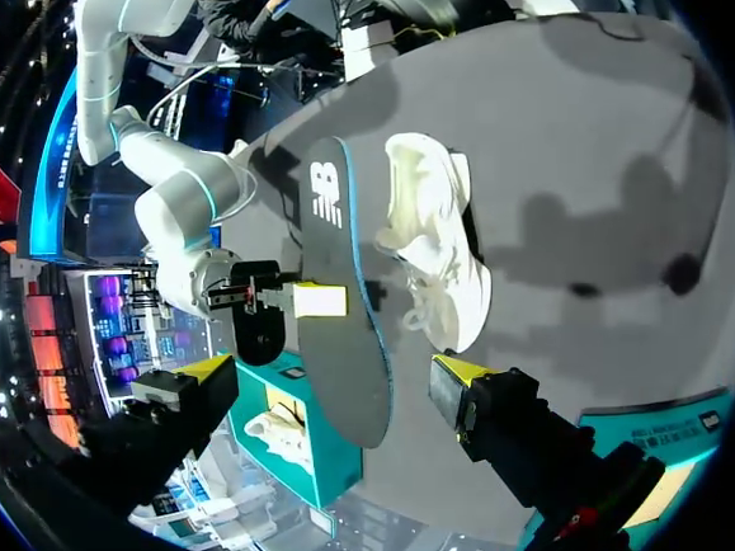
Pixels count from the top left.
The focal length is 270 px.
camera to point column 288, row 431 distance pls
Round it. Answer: about 0.54 m
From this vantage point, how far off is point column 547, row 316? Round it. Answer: about 0.30 m
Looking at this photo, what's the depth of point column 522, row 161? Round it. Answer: about 0.30 m
